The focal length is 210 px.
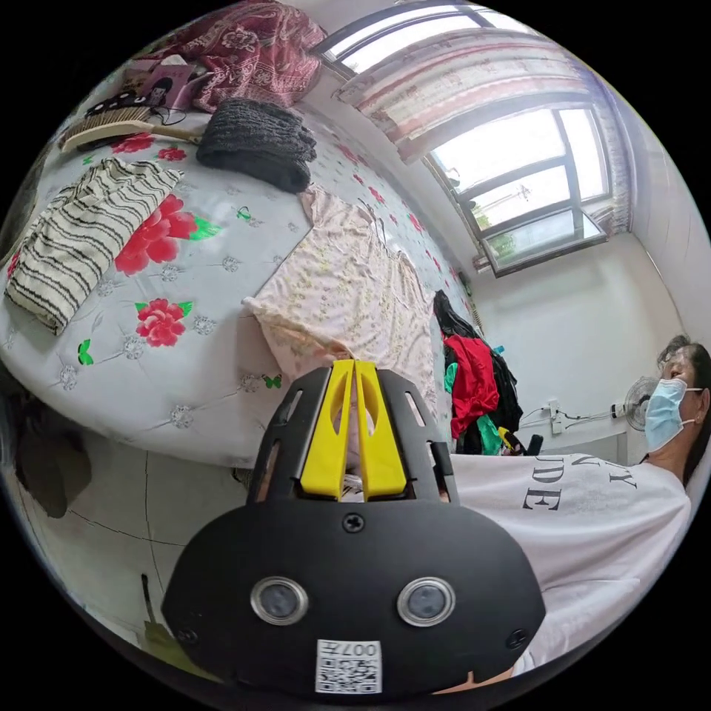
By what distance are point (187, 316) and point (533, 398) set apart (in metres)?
2.254

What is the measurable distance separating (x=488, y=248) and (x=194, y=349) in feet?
8.288

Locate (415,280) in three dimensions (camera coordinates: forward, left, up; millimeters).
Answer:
(919, -274, 382)

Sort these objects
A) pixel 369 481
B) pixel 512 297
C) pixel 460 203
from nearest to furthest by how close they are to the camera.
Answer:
1. pixel 369 481
2. pixel 460 203
3. pixel 512 297

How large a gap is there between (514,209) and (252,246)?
2.553 m

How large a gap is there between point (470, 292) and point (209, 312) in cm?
259.4

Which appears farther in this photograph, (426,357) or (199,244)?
(426,357)

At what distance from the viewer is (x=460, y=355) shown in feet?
2.985

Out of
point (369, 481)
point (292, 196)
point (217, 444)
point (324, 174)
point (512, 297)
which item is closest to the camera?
point (369, 481)

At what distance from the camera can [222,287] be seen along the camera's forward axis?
11.32 inches

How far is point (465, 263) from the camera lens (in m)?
1.972

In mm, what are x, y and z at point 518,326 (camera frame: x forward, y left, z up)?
(1715, -1623, 347)

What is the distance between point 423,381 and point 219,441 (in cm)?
61.5

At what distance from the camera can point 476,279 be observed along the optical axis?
213.7 centimetres

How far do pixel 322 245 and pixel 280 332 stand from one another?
0.318 metres

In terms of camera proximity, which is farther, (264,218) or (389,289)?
(389,289)

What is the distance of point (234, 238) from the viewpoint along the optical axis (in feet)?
1.031

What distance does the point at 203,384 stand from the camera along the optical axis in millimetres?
236

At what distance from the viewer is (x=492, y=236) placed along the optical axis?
175.8 centimetres

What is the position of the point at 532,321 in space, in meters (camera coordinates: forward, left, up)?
(1.599, -1.736, 0.391)

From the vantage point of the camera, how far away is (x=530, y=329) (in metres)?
1.611

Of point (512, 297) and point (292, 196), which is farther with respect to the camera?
point (512, 297)

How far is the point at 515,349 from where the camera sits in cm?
169.4
